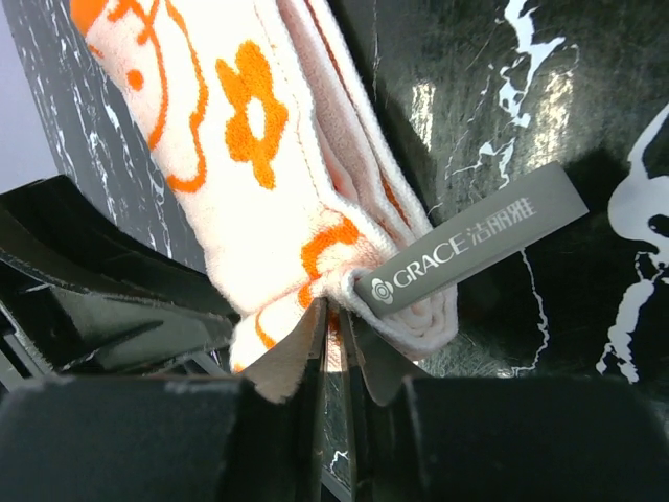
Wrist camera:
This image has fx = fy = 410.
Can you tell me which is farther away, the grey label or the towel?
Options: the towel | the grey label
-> the towel
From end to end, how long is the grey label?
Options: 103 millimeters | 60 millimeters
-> 60 millimeters
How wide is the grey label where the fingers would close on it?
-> 15 millimeters
